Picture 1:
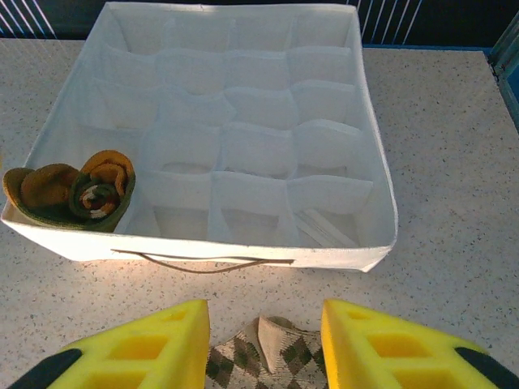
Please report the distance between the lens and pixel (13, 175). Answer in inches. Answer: 9.9
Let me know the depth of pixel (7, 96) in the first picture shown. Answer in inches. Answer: 18.8
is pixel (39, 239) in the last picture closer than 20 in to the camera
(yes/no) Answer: Yes
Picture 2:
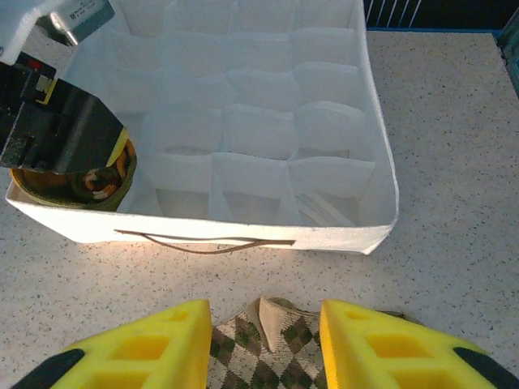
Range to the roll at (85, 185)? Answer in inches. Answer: 11.2
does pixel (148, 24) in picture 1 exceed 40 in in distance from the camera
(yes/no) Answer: No
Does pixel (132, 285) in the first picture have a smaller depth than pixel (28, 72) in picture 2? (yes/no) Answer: No
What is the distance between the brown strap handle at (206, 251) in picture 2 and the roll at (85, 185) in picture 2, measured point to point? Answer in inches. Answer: 5.4
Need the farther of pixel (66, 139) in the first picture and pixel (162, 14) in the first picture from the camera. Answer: pixel (162, 14) in the first picture
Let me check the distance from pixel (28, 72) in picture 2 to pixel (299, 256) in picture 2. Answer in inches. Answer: 10.8
